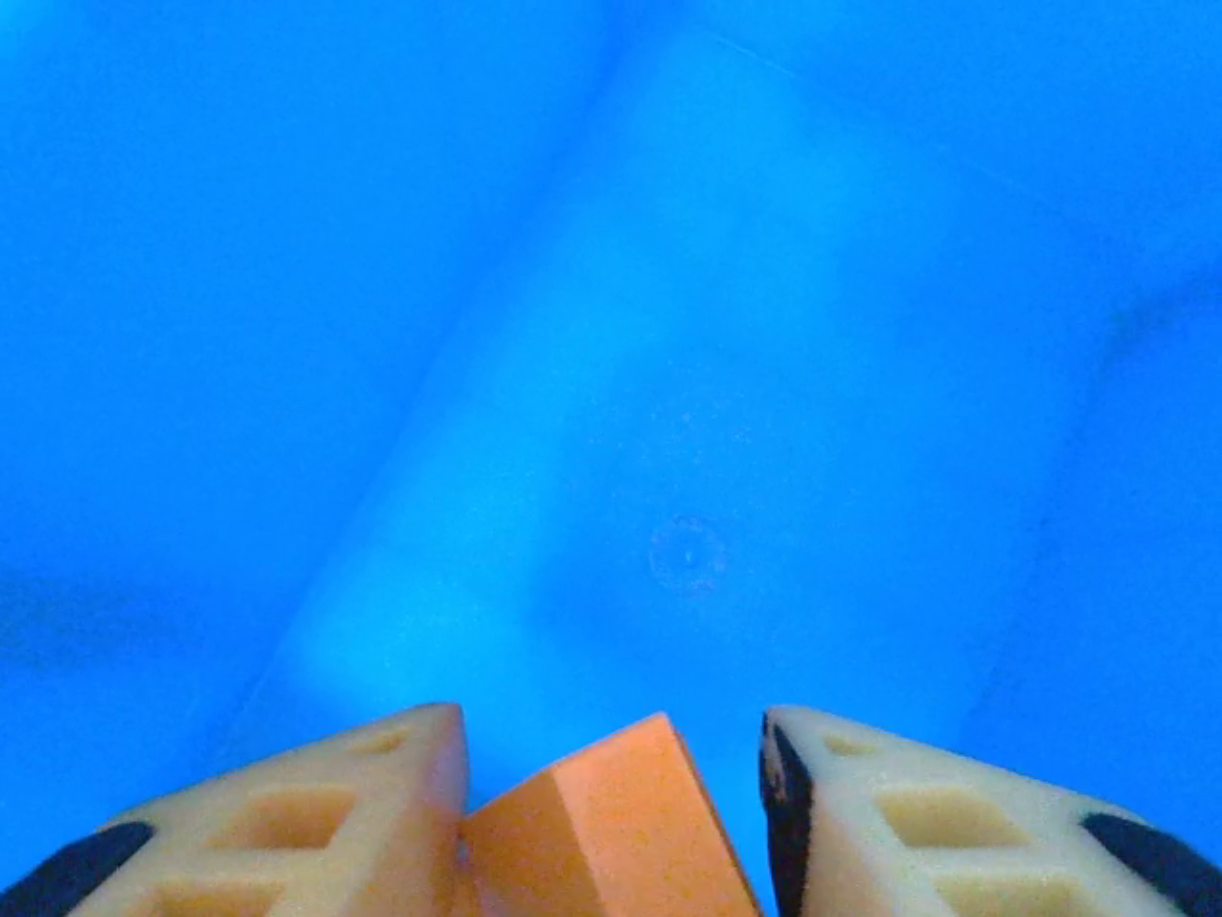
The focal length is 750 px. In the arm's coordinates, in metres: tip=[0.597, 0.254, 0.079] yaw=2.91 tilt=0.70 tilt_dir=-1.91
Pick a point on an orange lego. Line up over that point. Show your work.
Orange lego: at (611, 830)
Spot straight below the gripper: (614, 744)
Offset right in the image ≈ -0.002 m
Offset up in the image ≈ -0.006 m
Image right, in the arm's axes = (cos(yaw), sin(yaw)) = (cos(2.91), sin(2.91)) = (-0.973, 0.230)
Image up, in the arm's axes = (-sin(yaw), cos(yaw)) = (-0.230, -0.973)
Move = offset right × image right + offset up × image up = -0.002 × (-0.973, 0.230) + (-0.006) × (-0.230, -0.973) = (0.003, 0.005) m
Goal = tip + move = (0.597, 0.254) + (0.003, 0.005) = (0.600, 0.259) m
Length of the move = √(0.003² + 0.005²) = 0.006 m
Lined up to begin with (within 0.02 m)? 0.006 < 0.02, so yes
